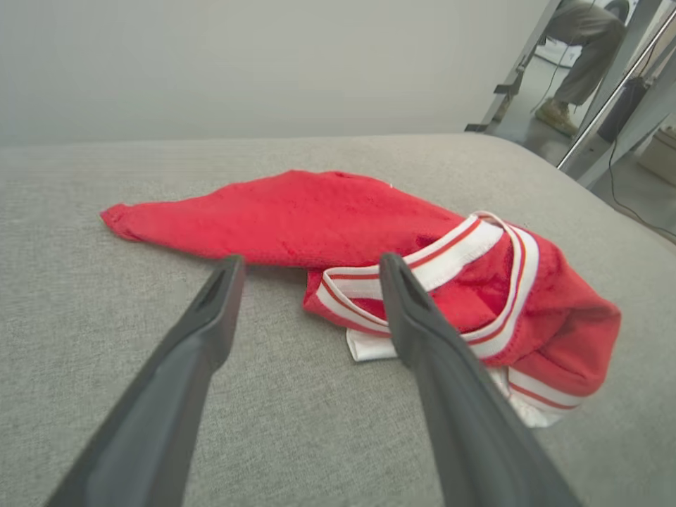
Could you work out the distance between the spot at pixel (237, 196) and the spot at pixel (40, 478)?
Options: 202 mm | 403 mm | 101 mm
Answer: 202 mm
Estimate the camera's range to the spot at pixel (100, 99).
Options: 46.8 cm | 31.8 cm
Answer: 46.8 cm
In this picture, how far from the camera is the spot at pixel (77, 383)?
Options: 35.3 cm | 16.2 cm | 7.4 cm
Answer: 16.2 cm
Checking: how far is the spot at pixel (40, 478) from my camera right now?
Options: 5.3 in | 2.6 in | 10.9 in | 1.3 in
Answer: 5.3 in
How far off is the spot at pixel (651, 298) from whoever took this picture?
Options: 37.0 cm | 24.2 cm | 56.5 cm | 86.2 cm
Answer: 37.0 cm
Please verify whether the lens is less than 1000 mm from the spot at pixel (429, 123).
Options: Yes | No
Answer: Yes
